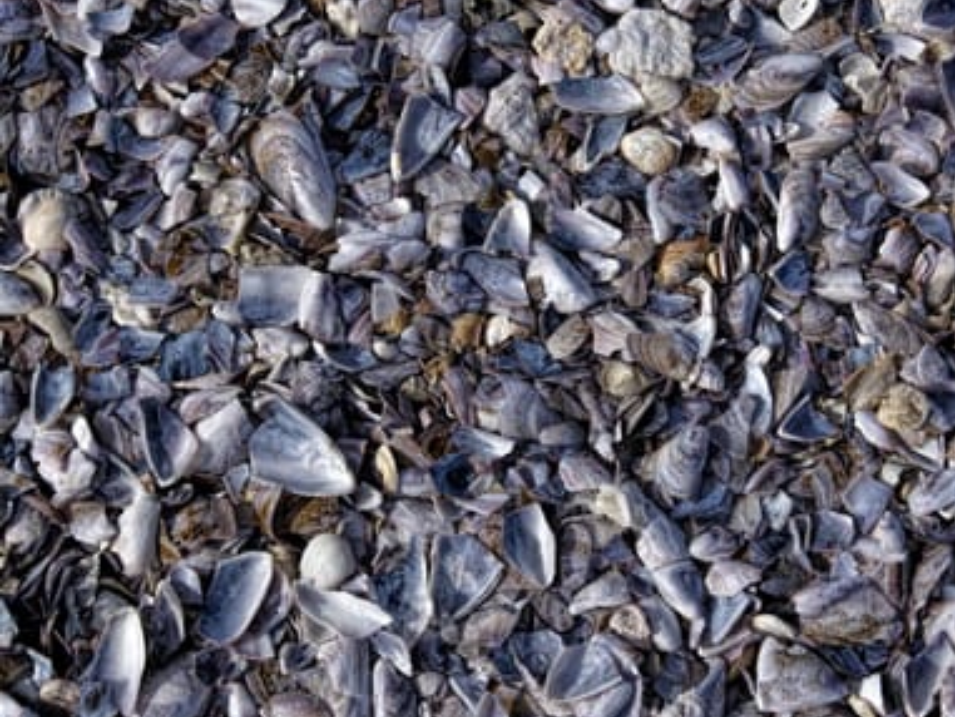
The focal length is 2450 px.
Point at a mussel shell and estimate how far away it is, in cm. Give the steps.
Location: (297, 169)
Opposite edges: (266, 119), (329, 226)
Span in the image = √((329 − 266)² + (226 − 119)²) = 124 px
Real span ≈ 4.5 cm
Depth = focal length × real span / span in the image = 2450 × 4.5 / 124 = 88.9 cm
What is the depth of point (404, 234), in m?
0.892
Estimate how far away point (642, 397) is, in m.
0.883
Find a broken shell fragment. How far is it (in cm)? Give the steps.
Location: (299, 455)
Opposite edges: (261, 424), (349, 492)
Span in the image = √((349 − 261)² + (492 − 424)²) = 111 px
Real span ≈ 4.0 cm
Depth = focal length × real span / span in the image = 2450 × 4.0 / 111 = 88.3 cm
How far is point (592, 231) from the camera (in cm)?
89.4
